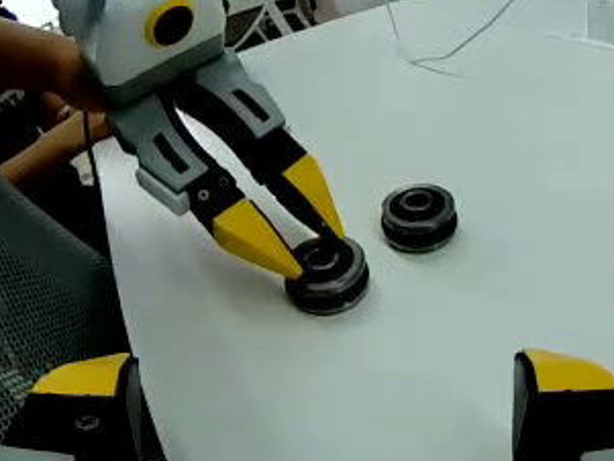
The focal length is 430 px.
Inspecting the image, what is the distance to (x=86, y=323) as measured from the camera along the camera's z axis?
23.8 centimetres

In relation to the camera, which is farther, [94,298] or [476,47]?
[476,47]

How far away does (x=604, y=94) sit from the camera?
1.033 feet

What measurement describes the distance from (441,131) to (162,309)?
0.247m

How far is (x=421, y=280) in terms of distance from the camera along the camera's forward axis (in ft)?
0.699

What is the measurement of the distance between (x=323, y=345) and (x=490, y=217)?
12.2 centimetres

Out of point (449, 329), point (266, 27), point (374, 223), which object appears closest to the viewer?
point (449, 329)

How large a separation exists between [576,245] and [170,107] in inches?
9.20

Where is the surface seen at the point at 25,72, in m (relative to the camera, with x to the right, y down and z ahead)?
(-0.187, -0.094, 0.226)

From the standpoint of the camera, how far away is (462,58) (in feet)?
1.511

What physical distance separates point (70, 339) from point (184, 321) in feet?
0.233

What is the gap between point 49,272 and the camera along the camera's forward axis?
237 mm

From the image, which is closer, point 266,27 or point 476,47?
point 476,47

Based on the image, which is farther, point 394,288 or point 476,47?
point 476,47

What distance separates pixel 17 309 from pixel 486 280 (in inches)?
9.66

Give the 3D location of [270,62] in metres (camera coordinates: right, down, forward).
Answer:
(-0.058, -0.253, 0.618)

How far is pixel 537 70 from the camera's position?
1.282 ft

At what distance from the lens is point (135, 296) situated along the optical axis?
0.251m

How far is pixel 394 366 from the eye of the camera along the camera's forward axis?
0.583 ft

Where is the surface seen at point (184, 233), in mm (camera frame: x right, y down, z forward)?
(-86, 4, 296)

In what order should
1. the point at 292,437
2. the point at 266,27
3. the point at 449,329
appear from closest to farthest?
1. the point at 292,437
2. the point at 449,329
3. the point at 266,27

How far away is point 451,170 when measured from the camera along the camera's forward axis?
0.930 ft
